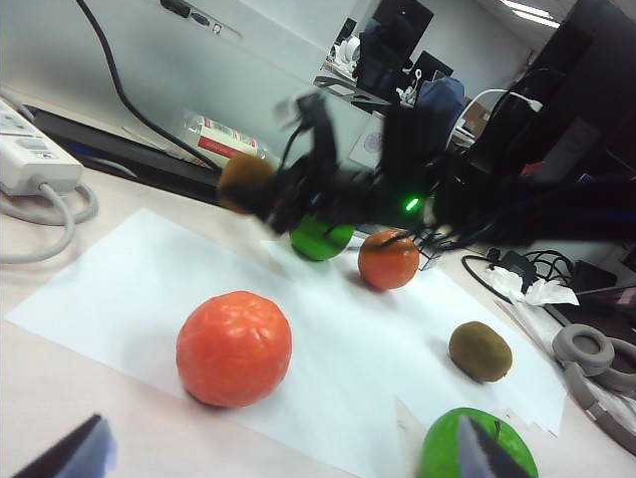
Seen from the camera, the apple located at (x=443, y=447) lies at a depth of 321 millimeters.
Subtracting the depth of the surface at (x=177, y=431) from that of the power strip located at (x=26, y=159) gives 86 millimeters.
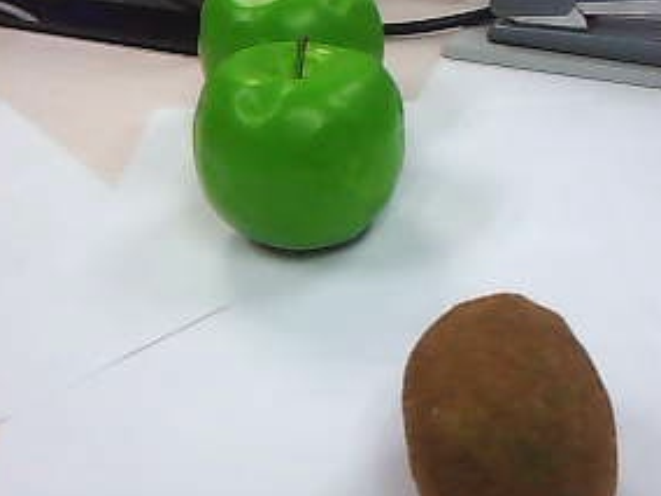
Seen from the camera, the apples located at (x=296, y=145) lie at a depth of 361 millimeters.
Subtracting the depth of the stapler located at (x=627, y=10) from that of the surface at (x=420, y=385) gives -238 millimeters.
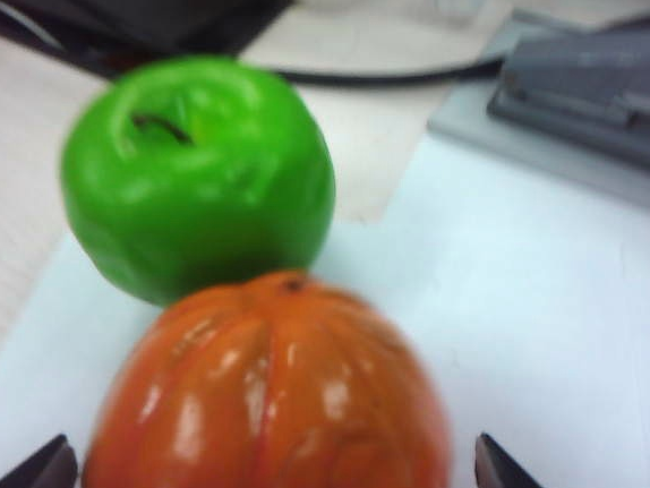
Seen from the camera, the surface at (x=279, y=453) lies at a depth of 85 millimeters.
